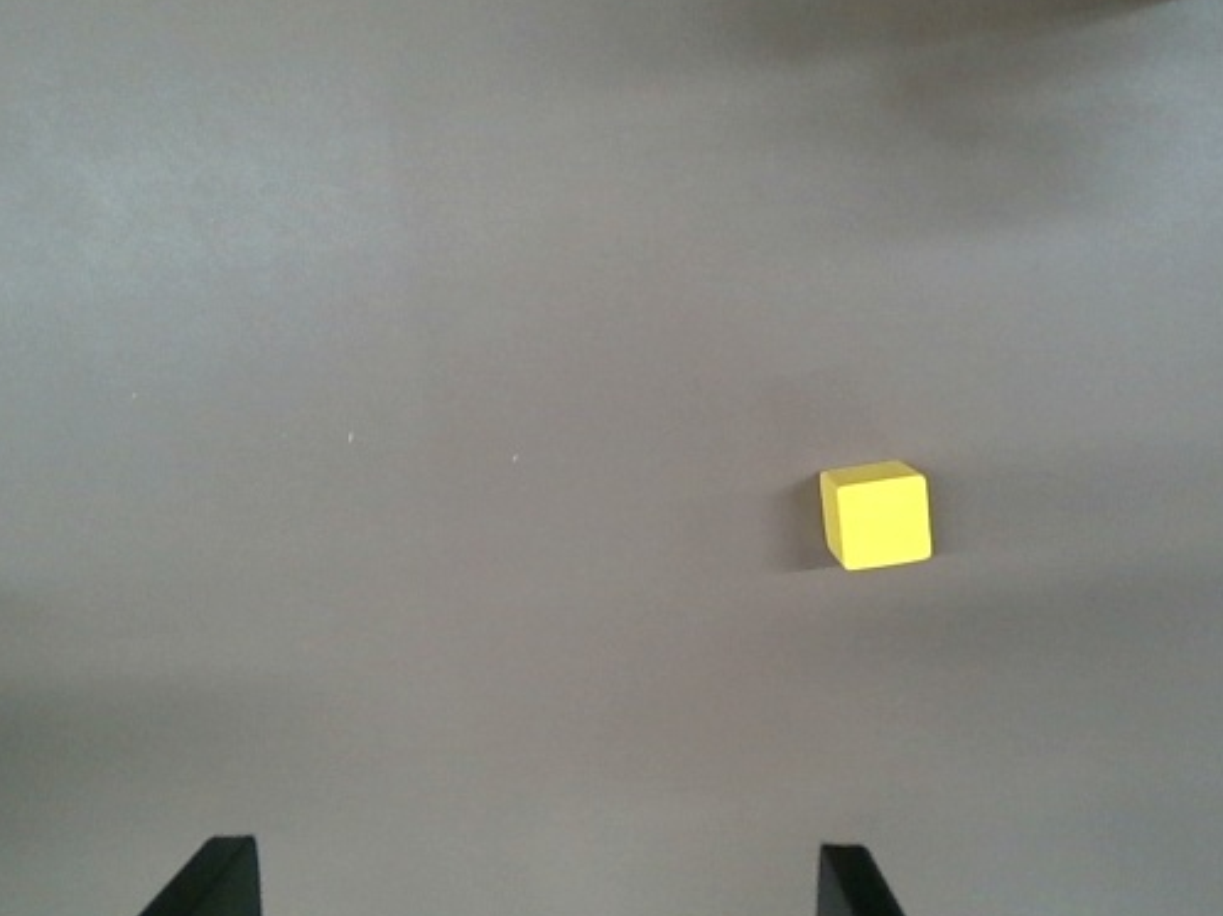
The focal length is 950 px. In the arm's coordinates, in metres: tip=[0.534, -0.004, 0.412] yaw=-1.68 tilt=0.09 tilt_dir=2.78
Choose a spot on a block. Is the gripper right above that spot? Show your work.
Block: at (875, 516)
Spot straight below the gripper: (601, 478)
Error right in the image ~ 0.154 m
Error up in the image ~ -0.015 m
Image right, in the arm's axes = (cos(yaw), sin(yaw)) = (cos(-1.68), sin(-1.68)) = (-0.109, -0.994)
Image up, in the arm's axes = (-sin(yaw), cos(yaw)) = (0.994, -0.109)
Move = error right * image right + error up * image up = 0.154 * (-0.109, -0.994) + (-0.015) * (0.994, -0.109) = (-0.032, -0.151) m
New position = tip + move = (0.534, -0.004) + (-0.032, -0.151) = (0.502, -0.155) m
Distance to move = sqrt((-0.032)**2 + (-0.151)**2) = 0.154 m
Lined up (within 0.02 m)? 0.154 >= 0.02, so no
